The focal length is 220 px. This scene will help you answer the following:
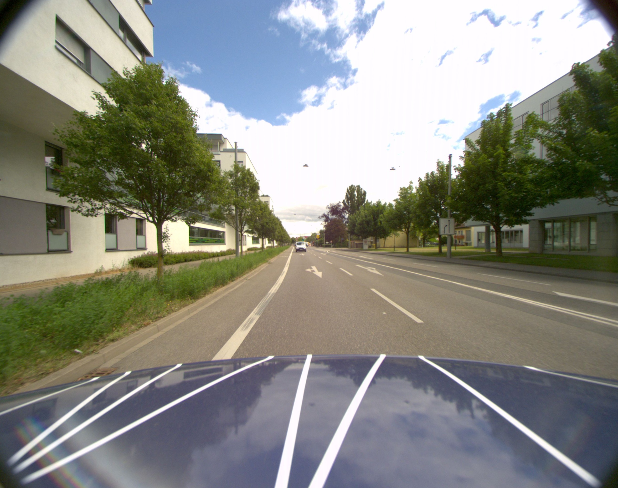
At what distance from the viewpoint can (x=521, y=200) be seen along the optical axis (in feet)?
53.6

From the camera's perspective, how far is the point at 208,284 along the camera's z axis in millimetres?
6789

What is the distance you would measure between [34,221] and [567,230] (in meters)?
35.6

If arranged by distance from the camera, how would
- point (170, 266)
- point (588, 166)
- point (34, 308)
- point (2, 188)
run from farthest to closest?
point (170, 266) → point (588, 166) → point (2, 188) → point (34, 308)

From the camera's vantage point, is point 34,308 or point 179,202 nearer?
point 34,308

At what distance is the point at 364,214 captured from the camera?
150 feet

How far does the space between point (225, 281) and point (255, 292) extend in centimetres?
122

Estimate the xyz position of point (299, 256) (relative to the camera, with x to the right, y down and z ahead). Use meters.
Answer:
(-1.28, 1.28, 26.75)

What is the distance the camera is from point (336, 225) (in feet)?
262

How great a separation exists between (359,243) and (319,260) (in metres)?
52.5

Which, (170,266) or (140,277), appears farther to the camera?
(170,266)

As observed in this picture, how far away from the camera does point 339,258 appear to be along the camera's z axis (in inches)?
879

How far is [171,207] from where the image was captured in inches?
274

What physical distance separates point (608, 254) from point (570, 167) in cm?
1185

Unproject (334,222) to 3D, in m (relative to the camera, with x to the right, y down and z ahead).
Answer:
(8.96, -8.64, 79.80)

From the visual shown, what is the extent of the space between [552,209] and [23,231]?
3557 centimetres

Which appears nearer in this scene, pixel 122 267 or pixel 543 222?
pixel 122 267

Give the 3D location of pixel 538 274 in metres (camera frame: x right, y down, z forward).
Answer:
(12.00, 1.45, 11.43)

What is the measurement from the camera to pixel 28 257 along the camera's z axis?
9.12 m

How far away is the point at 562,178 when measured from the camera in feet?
36.6

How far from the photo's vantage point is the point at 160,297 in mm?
5980

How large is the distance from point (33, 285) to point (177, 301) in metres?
8.97

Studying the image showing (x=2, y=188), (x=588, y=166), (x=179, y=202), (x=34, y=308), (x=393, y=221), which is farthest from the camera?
(x=393, y=221)
